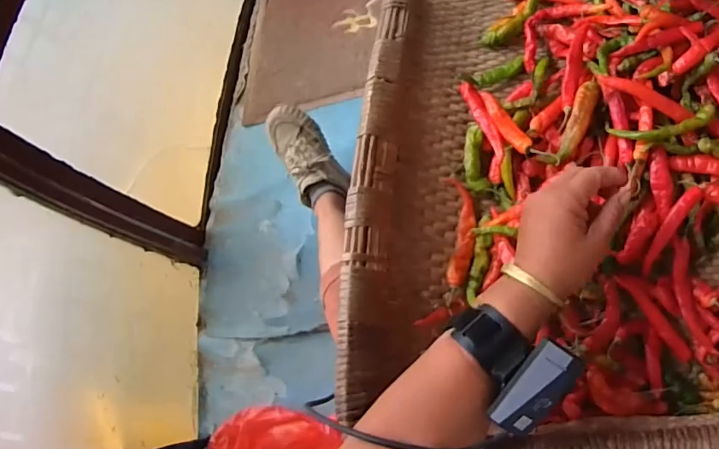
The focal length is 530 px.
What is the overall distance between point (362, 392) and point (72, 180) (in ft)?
2.186

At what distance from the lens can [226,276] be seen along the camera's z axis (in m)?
1.051

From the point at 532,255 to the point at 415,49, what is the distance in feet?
0.949

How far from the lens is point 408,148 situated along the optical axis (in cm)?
51.4

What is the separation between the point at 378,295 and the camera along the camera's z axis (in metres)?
0.457

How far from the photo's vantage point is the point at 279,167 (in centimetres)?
108.2

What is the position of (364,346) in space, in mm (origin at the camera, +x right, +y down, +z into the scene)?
(0, 100, 430)

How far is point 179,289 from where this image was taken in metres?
1.030

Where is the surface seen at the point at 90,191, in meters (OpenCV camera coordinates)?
(-0.482, -0.038, 0.842)

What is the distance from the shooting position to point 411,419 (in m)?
0.333

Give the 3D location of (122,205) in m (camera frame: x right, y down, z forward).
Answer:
(-0.447, -0.019, 0.909)

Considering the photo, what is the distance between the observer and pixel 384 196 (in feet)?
1.576

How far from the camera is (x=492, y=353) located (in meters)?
0.347

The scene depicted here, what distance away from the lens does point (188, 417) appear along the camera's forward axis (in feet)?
3.194
